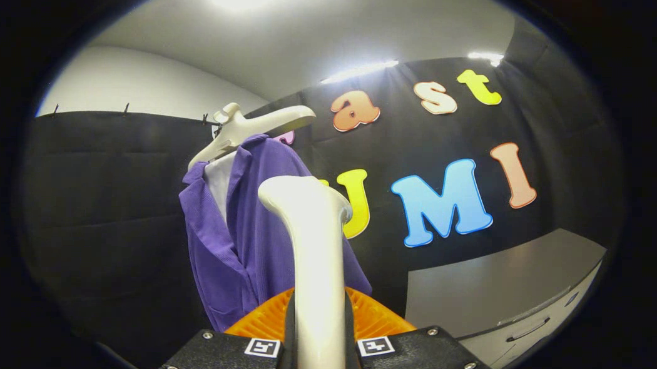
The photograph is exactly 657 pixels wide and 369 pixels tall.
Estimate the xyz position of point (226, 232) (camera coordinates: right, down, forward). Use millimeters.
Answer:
(-195, 103, 346)

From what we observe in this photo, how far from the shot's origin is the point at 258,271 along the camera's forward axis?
294 millimetres

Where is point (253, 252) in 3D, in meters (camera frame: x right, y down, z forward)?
(-0.128, 0.133, 0.316)

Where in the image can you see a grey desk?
(499, 286)

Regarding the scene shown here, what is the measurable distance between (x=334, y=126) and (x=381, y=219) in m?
0.539

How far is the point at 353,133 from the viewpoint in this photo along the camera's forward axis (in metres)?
0.908

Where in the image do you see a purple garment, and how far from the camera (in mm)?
(249, 242), 324 mm

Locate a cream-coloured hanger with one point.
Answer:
(249,126)

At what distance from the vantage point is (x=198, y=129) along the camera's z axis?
1126mm

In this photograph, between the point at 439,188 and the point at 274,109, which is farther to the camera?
the point at 274,109

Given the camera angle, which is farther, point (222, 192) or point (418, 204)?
point (418, 204)

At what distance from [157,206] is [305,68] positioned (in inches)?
97.17

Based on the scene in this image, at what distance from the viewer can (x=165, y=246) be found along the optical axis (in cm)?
67.0

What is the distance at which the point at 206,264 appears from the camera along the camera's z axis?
35.6 cm

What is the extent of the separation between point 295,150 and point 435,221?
723 mm

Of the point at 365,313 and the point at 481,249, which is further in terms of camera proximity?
the point at 481,249

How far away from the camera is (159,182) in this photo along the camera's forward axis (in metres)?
0.761

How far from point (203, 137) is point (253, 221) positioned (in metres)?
1.146

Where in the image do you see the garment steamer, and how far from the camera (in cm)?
(318, 267), 11.2 cm

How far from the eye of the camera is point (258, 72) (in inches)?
83.96

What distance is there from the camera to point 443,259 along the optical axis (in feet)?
2.066
